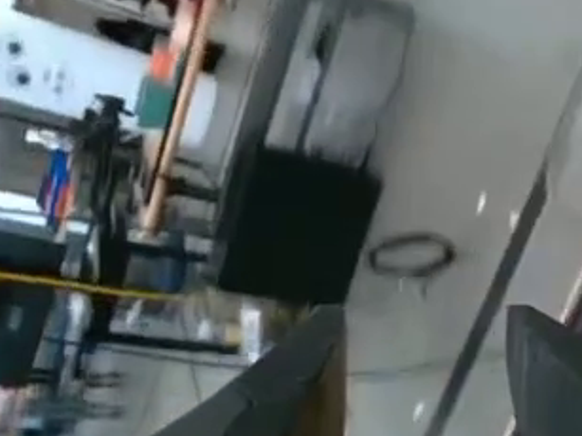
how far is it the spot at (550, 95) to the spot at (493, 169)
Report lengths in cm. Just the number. 29.8
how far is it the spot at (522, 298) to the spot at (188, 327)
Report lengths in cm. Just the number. 194.7
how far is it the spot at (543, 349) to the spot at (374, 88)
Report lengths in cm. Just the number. 281.9
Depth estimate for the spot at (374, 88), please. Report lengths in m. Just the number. 2.811
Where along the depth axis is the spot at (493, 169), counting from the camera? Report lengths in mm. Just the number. 1935
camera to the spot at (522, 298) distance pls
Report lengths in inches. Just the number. 66.4
